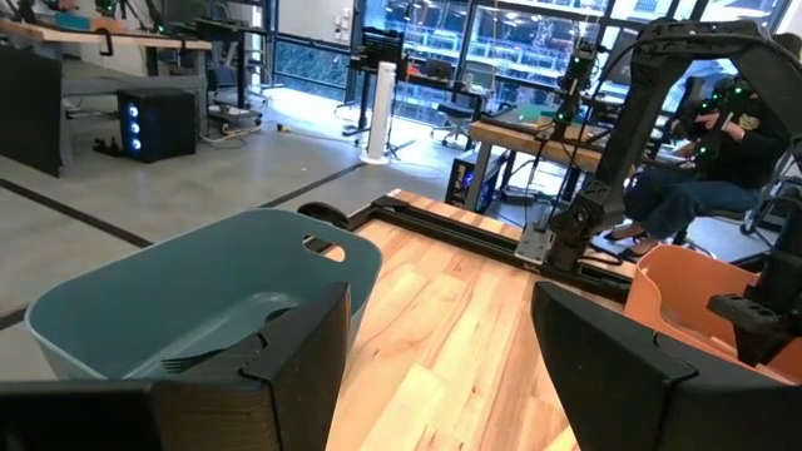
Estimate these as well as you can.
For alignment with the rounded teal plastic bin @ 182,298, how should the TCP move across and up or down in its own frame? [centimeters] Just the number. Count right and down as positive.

[-24.0, 15.3]

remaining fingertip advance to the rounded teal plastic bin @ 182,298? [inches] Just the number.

10.5

